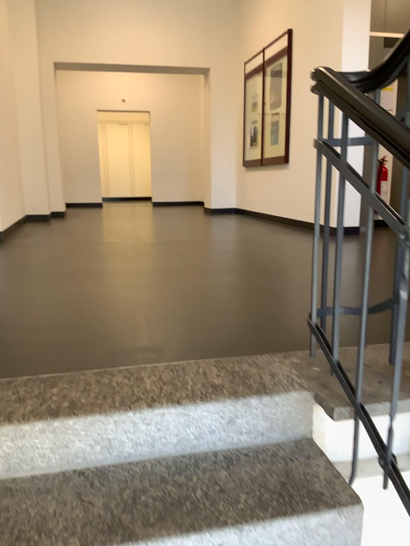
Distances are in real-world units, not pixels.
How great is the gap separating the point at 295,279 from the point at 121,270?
3.91 feet

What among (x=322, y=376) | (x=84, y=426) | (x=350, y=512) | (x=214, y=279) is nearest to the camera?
(x=350, y=512)

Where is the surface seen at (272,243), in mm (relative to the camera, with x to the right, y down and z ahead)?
(629, -276, 4488)

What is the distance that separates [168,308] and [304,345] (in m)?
0.77

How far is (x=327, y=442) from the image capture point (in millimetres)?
1479

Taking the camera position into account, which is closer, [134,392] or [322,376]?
[134,392]

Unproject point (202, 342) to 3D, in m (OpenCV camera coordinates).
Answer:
(-0.01, 0.27, 1.89)

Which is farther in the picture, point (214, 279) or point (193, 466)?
point (214, 279)

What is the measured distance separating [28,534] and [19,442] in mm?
253

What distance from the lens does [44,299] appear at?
8.49 feet

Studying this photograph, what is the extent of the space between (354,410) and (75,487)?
2.56 ft

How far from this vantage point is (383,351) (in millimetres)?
1779

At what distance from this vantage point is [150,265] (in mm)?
3497

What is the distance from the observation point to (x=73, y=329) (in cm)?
208

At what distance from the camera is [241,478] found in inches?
51.2

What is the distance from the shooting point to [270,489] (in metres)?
1.26

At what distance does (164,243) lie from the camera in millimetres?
4502

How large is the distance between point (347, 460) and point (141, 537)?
2.28ft

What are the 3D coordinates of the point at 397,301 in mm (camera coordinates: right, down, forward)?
(442, 67, 1116)

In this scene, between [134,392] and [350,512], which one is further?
[134,392]

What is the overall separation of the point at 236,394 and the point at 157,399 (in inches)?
9.3

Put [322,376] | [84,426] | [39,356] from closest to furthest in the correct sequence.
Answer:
[84,426] < [322,376] < [39,356]

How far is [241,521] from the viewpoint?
1148 millimetres
